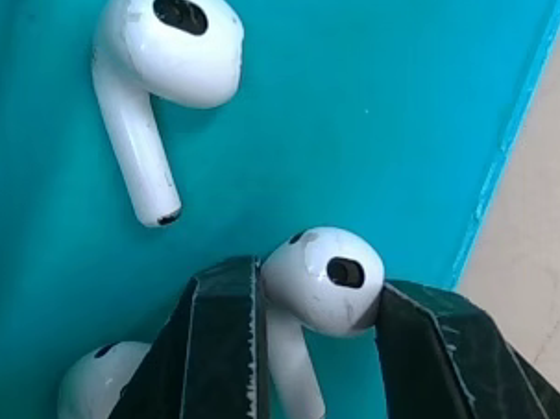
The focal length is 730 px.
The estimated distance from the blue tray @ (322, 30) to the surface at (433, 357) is 4.6 cm.
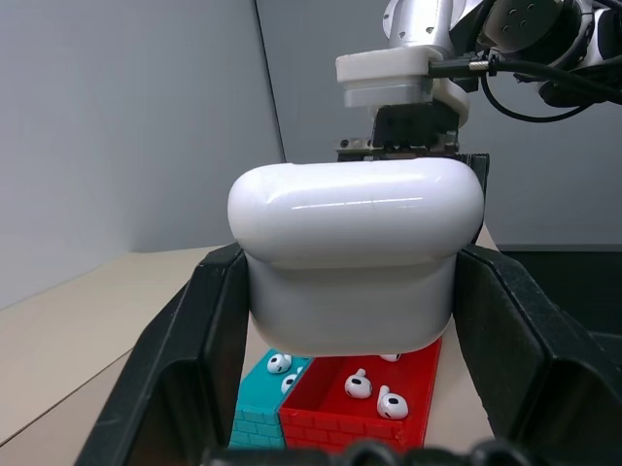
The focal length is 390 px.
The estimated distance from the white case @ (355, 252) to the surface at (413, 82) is 15.5 cm.
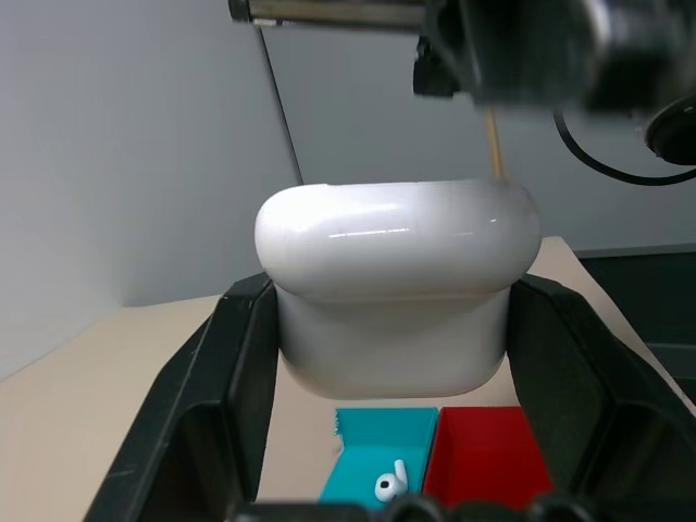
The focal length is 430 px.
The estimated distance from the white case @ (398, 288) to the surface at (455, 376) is 2.6 cm.
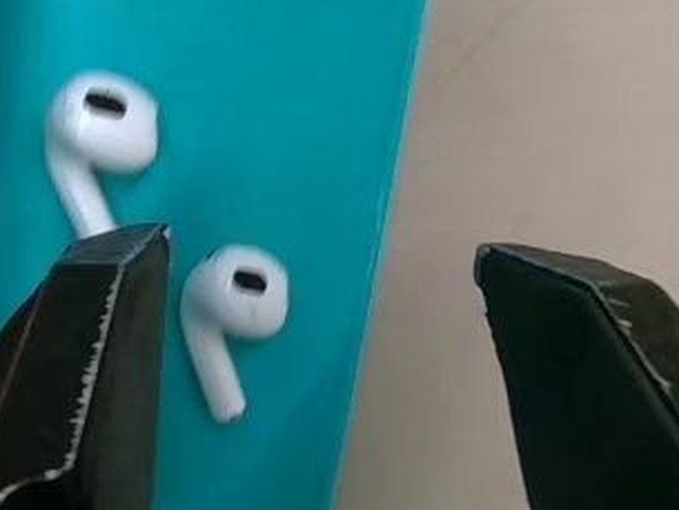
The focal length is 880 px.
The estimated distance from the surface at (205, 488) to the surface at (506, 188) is 7.4 cm.
